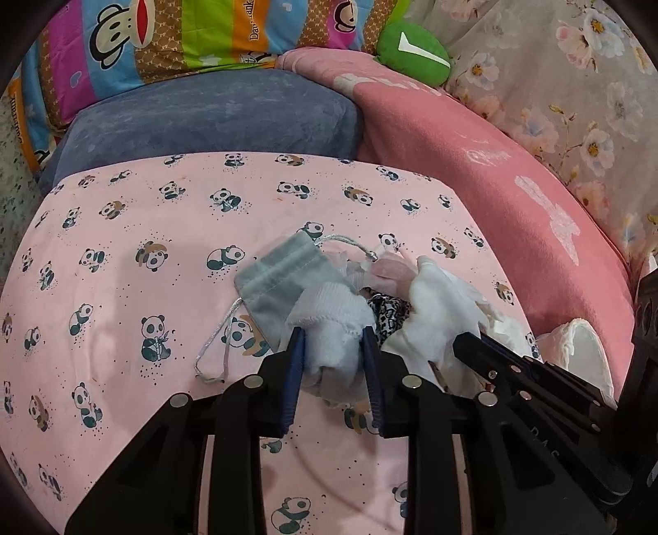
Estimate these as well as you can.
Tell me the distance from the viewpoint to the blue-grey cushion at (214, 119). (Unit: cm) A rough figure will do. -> 36
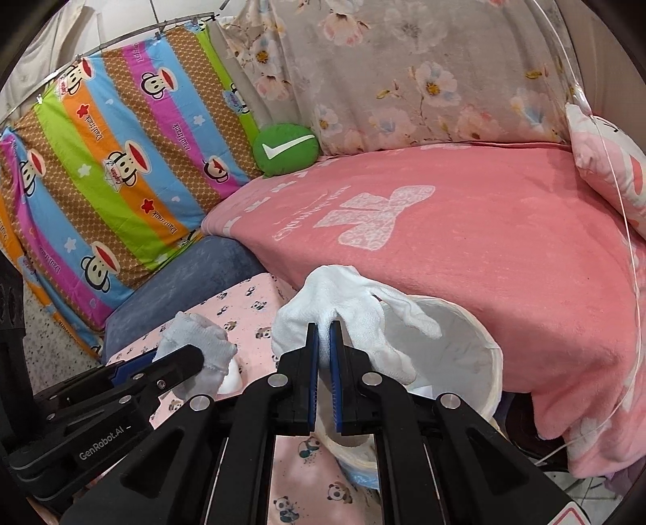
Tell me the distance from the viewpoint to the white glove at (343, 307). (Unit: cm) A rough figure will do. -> 12
